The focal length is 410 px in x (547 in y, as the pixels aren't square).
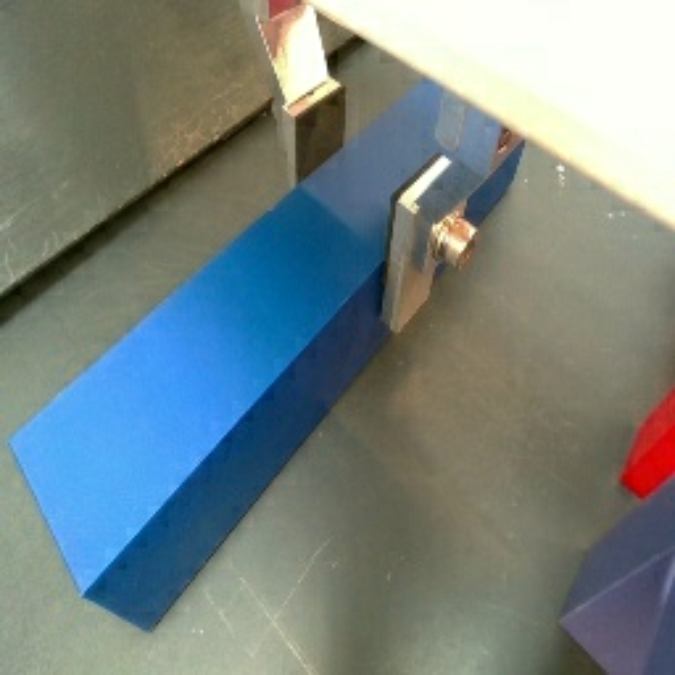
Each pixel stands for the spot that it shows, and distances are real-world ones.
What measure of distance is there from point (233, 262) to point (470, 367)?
89 mm

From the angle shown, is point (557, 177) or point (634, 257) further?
point (557, 177)

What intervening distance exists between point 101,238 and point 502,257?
7.07 inches

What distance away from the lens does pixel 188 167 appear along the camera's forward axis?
21.3cm

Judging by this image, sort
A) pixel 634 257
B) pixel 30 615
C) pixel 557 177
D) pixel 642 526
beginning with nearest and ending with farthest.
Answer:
pixel 642 526, pixel 30 615, pixel 634 257, pixel 557 177

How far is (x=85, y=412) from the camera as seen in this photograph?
113mm

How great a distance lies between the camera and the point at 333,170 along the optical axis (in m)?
0.161

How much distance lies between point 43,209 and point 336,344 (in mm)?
130

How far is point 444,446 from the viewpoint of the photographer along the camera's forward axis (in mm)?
135

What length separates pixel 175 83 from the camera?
0.197 meters

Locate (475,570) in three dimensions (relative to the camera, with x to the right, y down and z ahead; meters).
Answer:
(0.042, 0.049, 0.117)

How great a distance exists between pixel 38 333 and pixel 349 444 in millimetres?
129

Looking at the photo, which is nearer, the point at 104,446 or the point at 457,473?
the point at 104,446

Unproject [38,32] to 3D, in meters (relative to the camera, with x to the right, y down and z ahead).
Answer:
(-0.118, -0.093, 0.166)

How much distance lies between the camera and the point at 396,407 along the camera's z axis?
14.3cm

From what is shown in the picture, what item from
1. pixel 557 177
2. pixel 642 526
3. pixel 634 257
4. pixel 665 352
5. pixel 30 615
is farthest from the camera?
pixel 557 177

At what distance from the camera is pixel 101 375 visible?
118mm

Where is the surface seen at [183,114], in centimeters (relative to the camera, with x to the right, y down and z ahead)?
(-7.1, -8.3, 20.0)

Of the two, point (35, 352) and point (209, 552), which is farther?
point (35, 352)

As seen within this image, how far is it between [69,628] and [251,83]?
7.81 inches

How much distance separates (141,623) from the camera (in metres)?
0.106

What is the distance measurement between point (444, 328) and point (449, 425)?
0.105 feet

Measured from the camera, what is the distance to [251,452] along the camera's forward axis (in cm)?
13.0
